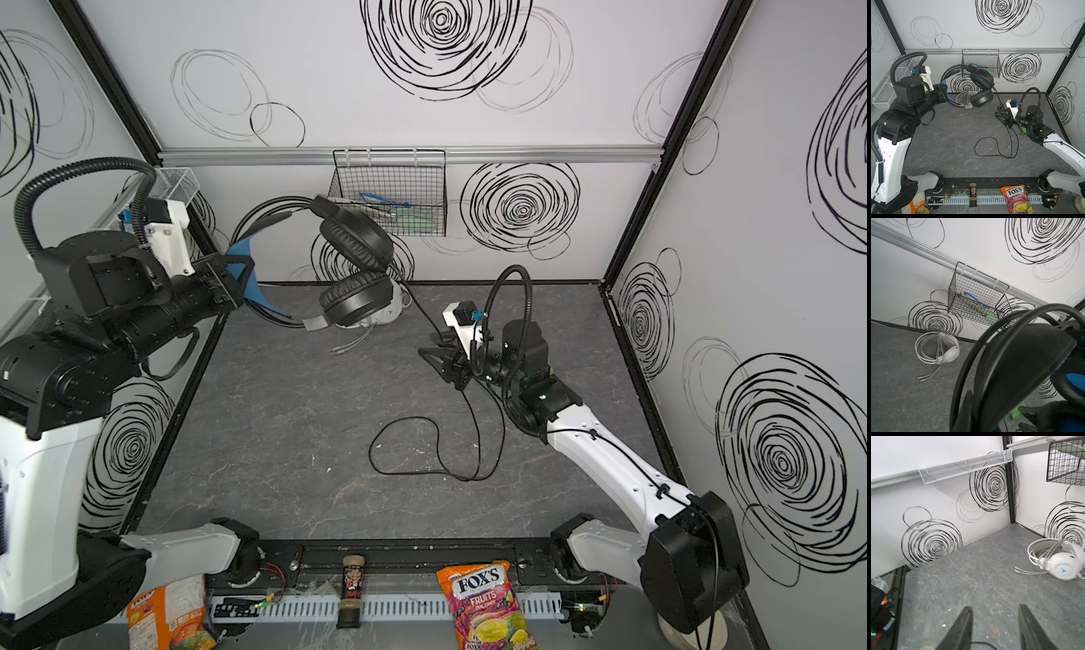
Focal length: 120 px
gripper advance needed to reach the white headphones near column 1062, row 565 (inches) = 10.3
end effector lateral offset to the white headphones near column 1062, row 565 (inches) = right: 9.1
